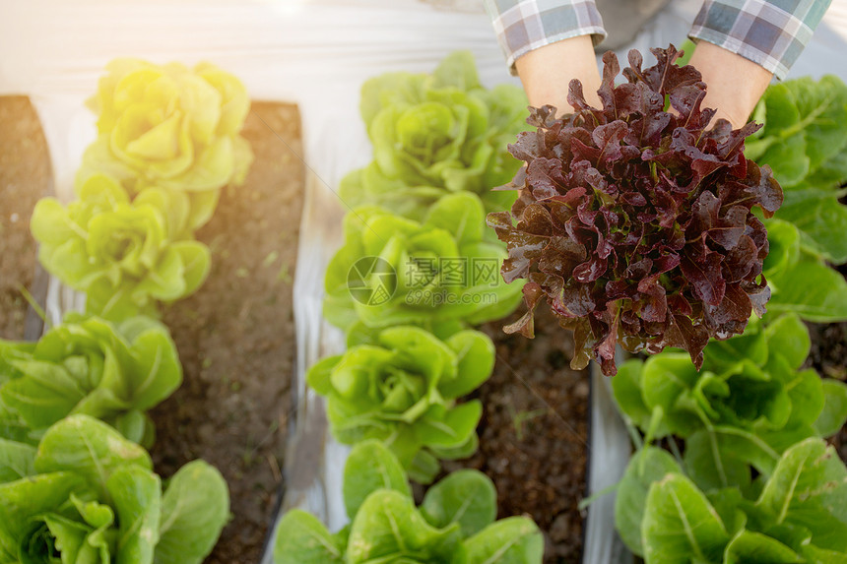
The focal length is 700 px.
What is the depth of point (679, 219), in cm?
57.3
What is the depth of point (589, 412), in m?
1.00
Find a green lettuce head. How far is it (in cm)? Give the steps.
Pixel: (418, 269)
Endpoints: (327, 275), (500, 263)
Size in pixels = √((500 − 327)² + (275 − 263)²) = 173 px
Real size ≈ 22.9 cm
Distance from the camera = focal length × real size ÷ size in pixels = 700 × 22.9 ÷ 173 = 92.7 cm
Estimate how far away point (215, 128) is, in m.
1.07
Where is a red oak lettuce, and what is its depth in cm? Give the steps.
Pixel: (638, 217)
Endpoints: (629, 54), (650, 352)
Size in pixels = √((650 − 629)² + (352 − 54)²) = 299 px
Real size ≈ 25.0 cm
Distance from the camera = focal length × real size ÷ size in pixels = 700 × 25.0 ÷ 299 = 58.5 cm
